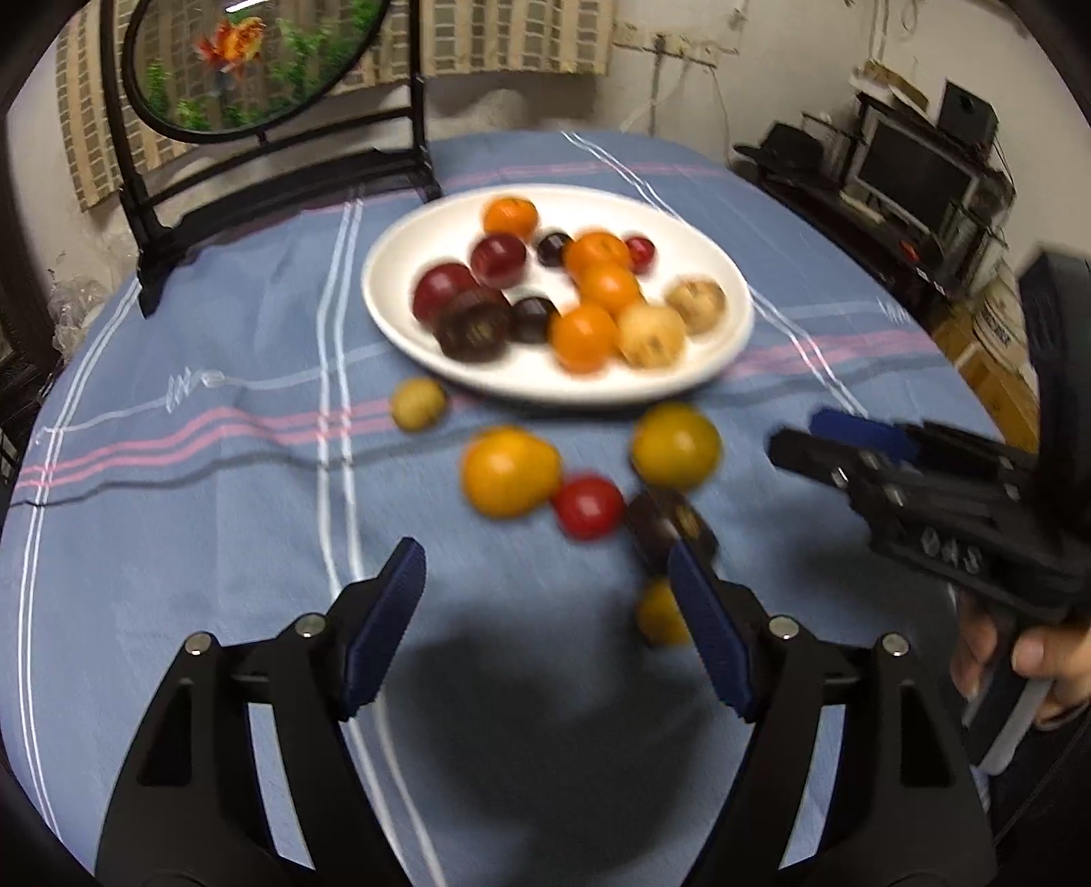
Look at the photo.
After a horizontal flip of the picture, would the greenish-yellow fruit located at [674, 444] sit further to the right or left than the yellow-orange fruit located at [510, 470]?
A: left B: right
A
Rotate this image 180 degrees: would the yellow-orange fruit located at [510, 470] then appear higher than the small yellow fruit located at [658, 614]?
A: no B: yes
A
Which side of the small tan fruit located at [418, 403], right or left as the camera sees it, would you poke so that it slides closer to the greenish-yellow fruit located at [674, 444]?
A: right B: left
B
If a pointer moved straight across the picture from right to left, would it pass the small tan fruit located at [418, 403] before the small yellow fruit located at [658, 614]?
A: yes B: no
B
